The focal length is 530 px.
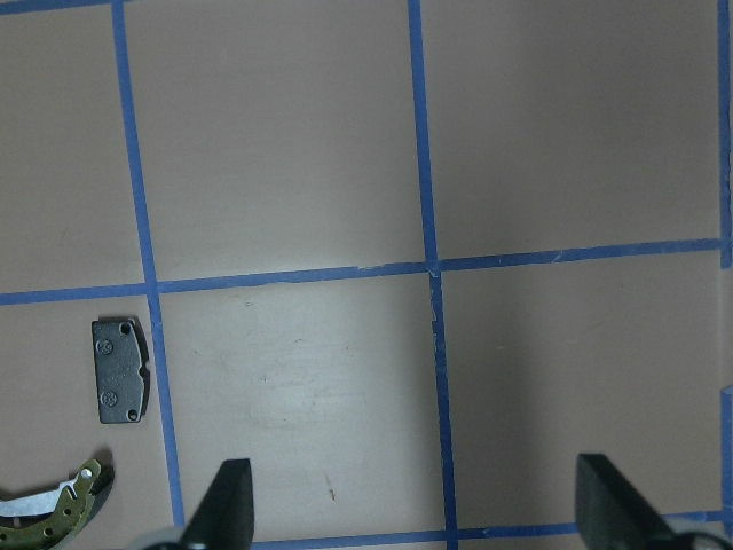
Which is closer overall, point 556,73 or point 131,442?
point 556,73

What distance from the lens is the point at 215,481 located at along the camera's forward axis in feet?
0.429

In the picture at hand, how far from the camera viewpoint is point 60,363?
463 mm

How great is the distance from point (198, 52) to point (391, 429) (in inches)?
13.96

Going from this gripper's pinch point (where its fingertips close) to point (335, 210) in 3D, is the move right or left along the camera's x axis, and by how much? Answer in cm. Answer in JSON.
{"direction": "left", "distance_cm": 4.1}

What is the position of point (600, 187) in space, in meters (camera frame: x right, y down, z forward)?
(0.190, -0.074, 0.437)

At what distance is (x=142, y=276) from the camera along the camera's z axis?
1.488ft

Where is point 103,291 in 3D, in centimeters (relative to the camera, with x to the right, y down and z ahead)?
(-22.8, 1.2, 45.5)

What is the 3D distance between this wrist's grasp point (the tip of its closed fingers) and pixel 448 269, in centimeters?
29.8

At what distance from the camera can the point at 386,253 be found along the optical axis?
1.465 ft

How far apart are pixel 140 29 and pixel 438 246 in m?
0.303

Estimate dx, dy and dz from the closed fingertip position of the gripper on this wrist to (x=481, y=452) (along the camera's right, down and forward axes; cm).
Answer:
(8.5, 9.5, 30.2)

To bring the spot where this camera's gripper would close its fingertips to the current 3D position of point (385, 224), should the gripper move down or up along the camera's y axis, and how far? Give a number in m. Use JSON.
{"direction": "up", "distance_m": 0.102}

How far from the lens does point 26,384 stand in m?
0.466

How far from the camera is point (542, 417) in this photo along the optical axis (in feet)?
1.501

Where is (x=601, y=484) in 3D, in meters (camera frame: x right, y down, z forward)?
(0.056, 0.050, 0.129)

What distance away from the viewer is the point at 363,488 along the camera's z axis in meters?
0.468

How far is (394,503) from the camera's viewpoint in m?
0.469

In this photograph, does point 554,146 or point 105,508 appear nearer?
point 554,146

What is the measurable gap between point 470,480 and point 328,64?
0.373 m

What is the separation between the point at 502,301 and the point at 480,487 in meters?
0.165

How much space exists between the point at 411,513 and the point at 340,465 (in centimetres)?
7.6

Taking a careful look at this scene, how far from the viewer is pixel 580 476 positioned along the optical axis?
14.2 centimetres

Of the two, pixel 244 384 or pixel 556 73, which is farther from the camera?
pixel 244 384

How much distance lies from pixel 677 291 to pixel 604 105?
0.166 meters
